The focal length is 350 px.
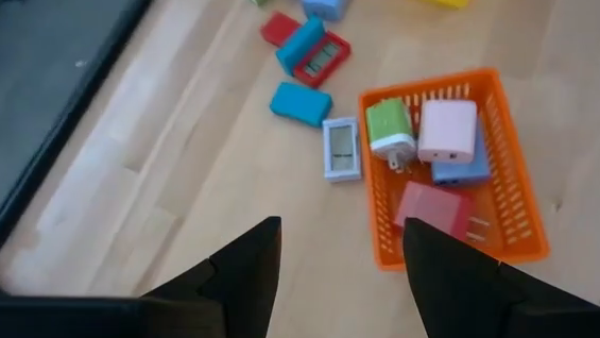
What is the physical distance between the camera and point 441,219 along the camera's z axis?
271 millimetres

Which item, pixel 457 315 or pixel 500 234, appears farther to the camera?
pixel 500 234

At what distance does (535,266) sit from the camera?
0.27 meters

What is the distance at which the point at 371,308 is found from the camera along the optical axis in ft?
0.96

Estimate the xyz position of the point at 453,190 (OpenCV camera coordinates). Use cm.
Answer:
(13.6, 1.9, 30.0)

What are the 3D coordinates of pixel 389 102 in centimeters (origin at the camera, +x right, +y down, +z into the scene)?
(7.3, -5.4, 28.1)

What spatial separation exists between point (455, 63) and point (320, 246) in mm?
230

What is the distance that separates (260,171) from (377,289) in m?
0.17

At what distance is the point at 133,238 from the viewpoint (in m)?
0.39

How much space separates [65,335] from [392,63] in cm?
38.0

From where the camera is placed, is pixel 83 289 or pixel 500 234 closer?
pixel 500 234

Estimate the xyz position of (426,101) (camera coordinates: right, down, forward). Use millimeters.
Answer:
(107, -57, 288)

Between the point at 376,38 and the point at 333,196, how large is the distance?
0.19 meters

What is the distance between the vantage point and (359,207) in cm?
32.7

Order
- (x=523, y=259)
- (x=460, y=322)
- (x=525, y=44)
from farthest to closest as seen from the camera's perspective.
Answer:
(x=525, y=44) → (x=523, y=259) → (x=460, y=322)

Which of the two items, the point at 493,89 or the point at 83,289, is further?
the point at 83,289

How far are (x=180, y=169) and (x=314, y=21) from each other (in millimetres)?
228

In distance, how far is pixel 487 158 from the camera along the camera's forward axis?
27.7 cm

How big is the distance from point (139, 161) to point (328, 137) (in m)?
0.24

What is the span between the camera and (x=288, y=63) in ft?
1.26

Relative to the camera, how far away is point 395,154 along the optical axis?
0.908 ft

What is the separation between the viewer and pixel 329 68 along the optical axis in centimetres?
38.2

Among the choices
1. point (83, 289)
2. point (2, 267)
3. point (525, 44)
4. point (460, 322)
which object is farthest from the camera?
point (2, 267)
